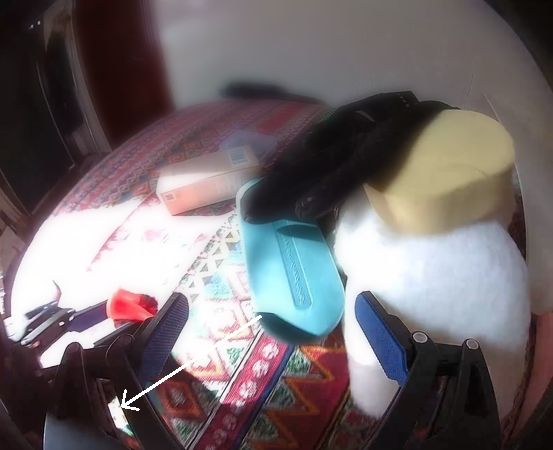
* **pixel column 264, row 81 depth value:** 524mm
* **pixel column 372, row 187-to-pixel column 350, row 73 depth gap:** 309mm
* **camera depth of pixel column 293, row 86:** 502mm
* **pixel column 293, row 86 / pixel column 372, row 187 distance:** 571mm
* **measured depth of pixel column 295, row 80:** 485mm
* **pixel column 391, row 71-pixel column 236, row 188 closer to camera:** pixel column 236, row 188
